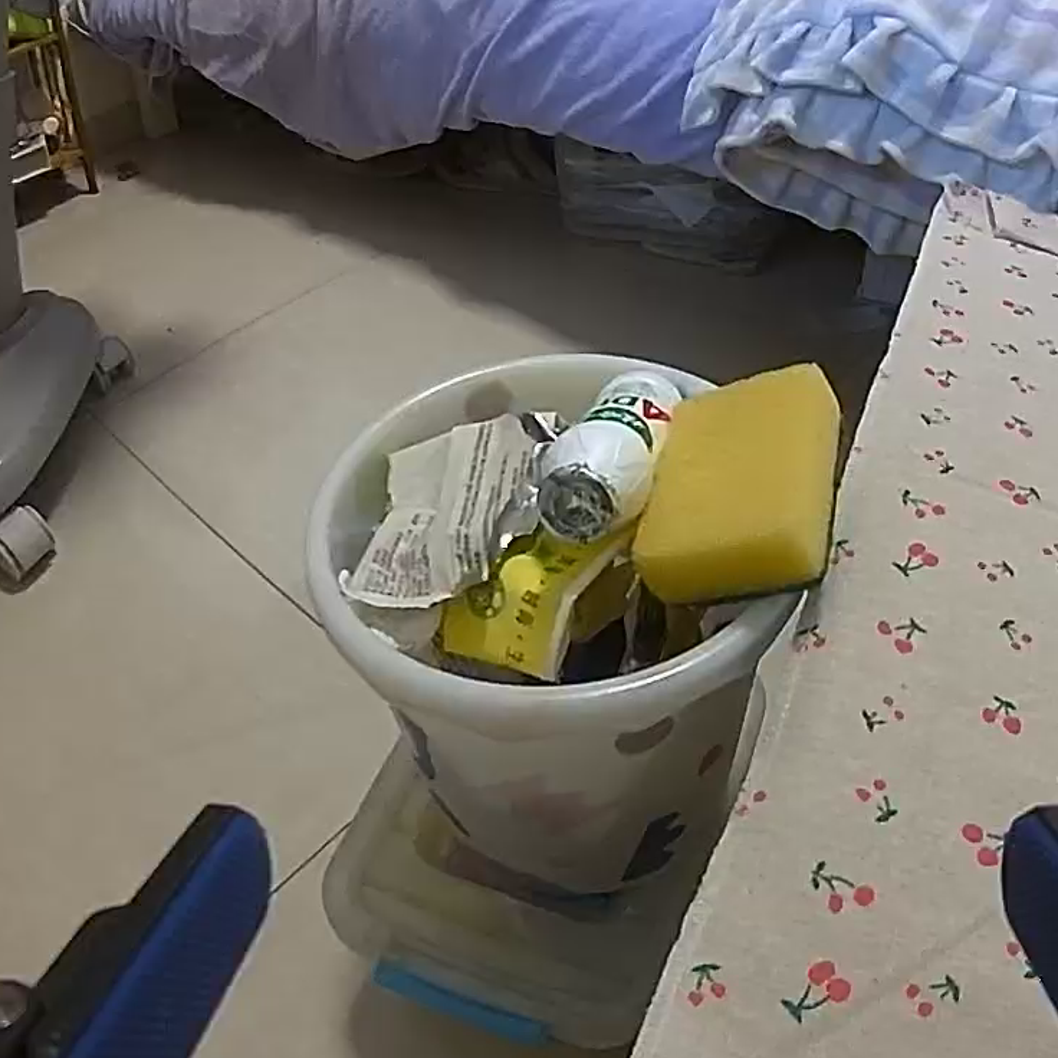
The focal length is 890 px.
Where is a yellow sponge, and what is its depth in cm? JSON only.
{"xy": [745, 477], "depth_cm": 28.5}
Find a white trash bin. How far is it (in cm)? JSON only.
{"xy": [585, 782], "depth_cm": 30.7}
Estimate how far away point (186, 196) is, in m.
1.234
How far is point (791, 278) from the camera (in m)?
1.042
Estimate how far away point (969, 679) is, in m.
0.267
